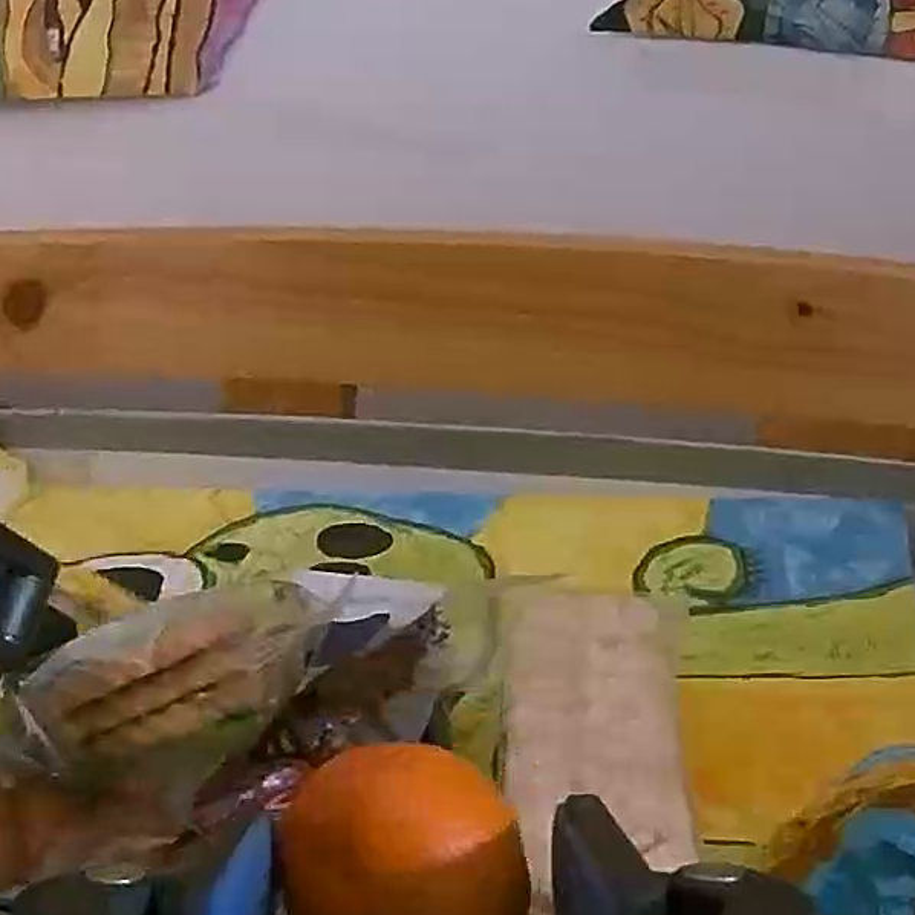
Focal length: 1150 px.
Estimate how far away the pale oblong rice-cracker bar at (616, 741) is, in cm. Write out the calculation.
Physical size ≈ 3.4 cm
Edge pixels: (502, 756), (679, 734)
Apparent size = sqrt((679 - 502)^2 + (756 - 734)^2) = 178 px
Distance from the camera = focal length * physical size / apparent size = 1150 * 3.4 / 178 = 22.0 cm
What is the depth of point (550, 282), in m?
0.372
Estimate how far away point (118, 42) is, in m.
0.453
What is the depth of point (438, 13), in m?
0.426
